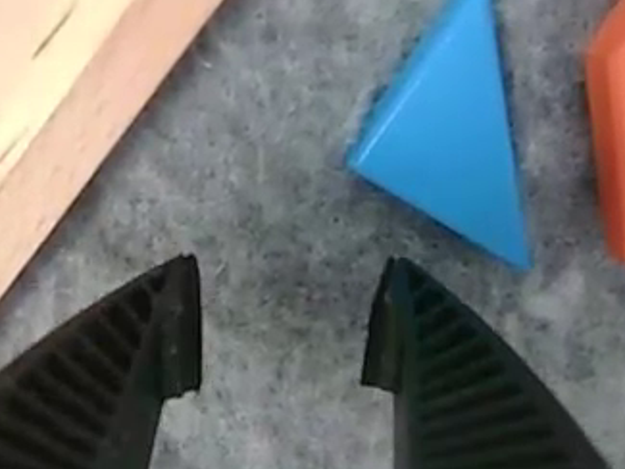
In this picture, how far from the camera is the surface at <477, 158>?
Roughly 13.1 cm
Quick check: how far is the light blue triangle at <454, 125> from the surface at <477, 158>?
Roughly 0.6 cm
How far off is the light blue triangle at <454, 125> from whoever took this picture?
Roughly 12.8 cm
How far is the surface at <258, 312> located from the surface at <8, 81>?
Roughly 5.4 cm
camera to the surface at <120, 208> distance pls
Roughly 13.6 cm
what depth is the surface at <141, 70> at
Roughly 12.0 cm
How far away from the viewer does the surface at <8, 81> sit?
Roughly 12.5 cm
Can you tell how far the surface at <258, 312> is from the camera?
Roughly 14.4 cm
